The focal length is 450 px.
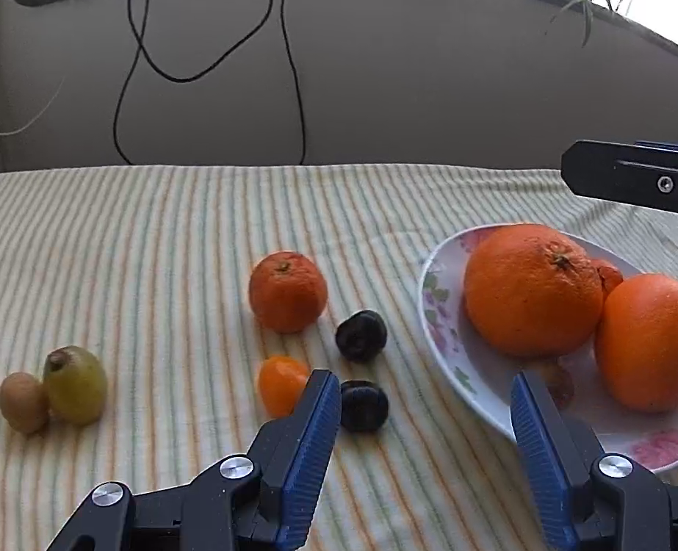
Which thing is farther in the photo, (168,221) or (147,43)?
(147,43)

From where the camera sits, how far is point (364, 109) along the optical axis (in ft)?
1.803

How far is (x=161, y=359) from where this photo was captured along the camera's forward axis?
20.3 cm

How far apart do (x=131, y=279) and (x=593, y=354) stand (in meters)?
0.260

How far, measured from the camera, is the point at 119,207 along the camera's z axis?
0.929 ft

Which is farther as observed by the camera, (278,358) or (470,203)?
(470,203)

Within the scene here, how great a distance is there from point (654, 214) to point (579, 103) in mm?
294

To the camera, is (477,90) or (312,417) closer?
(312,417)

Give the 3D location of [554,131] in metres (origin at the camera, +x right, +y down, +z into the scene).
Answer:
(0.324, -0.225, 0.612)

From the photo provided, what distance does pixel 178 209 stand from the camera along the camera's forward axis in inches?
11.47

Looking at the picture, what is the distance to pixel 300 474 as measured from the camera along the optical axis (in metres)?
0.083

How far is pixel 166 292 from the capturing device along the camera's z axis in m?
0.235

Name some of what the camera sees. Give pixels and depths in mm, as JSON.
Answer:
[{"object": "green fruit", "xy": [76, 385], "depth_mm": 163}, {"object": "little orange fruit", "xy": [281, 383], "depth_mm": 181}, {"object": "tangerine", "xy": [289, 292], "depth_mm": 210}]

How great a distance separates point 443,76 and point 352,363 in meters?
0.453

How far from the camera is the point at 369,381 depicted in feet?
0.635

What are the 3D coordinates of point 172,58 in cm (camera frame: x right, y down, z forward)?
(-19.9, -24.0, 44.9)

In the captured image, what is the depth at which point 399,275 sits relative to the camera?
270mm

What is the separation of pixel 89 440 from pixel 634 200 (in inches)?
8.83
